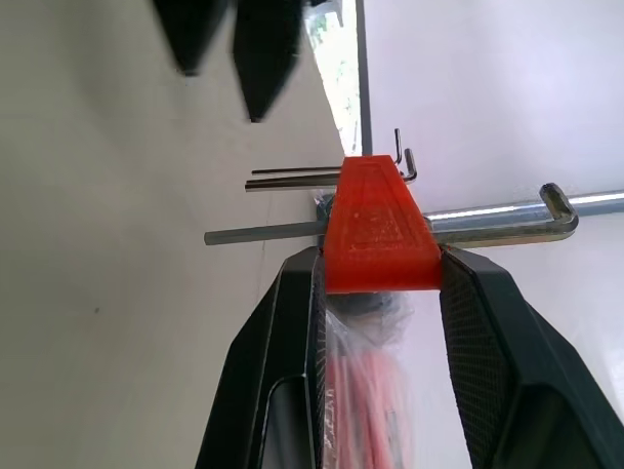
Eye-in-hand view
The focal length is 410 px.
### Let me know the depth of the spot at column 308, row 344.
Somewhere near 6.5 cm.

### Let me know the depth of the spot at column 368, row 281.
Somewhere near 9.5 cm.

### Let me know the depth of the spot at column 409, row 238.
Somewhere near 10.0 cm.

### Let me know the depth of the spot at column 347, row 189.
Somewhere near 12.4 cm.

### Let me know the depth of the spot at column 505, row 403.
Somewhere near 6.1 cm.

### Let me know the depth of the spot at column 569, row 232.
Somewhere near 11.2 cm.

